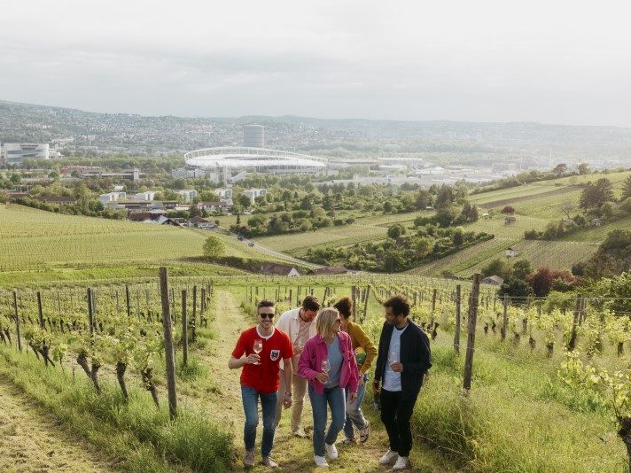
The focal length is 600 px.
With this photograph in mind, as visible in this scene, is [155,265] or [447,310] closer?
[447,310]

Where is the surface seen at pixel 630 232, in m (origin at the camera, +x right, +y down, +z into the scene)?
(28.58, -0.36, 54.35)

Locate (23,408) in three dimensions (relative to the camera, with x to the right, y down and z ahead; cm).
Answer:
(-363, 214, 750)

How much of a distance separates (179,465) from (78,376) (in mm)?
4317

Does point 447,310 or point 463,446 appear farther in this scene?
point 447,310

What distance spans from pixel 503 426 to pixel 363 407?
2.32 m

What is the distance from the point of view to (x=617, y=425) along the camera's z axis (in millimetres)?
6414

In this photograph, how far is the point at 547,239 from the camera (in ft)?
203

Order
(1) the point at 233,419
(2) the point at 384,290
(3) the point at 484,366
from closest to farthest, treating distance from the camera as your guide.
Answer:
(1) the point at 233,419, (3) the point at 484,366, (2) the point at 384,290

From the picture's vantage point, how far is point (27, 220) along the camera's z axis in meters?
66.9

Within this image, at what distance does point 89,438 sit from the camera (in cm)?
628

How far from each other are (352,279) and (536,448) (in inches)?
1502

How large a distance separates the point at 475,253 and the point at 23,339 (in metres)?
52.9

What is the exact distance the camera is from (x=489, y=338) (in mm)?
13705

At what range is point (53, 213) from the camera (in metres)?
78.8

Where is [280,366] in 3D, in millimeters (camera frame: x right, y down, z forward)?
(-371, 1377, 6378)

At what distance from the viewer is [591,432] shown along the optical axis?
6268 millimetres

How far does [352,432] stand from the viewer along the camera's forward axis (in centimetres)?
646

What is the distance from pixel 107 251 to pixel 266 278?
20039 millimetres

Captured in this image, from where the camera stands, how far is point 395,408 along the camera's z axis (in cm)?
576

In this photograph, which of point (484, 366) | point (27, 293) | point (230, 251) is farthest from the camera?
point (230, 251)

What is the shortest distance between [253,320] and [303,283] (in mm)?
21605

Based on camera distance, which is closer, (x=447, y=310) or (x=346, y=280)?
(x=447, y=310)
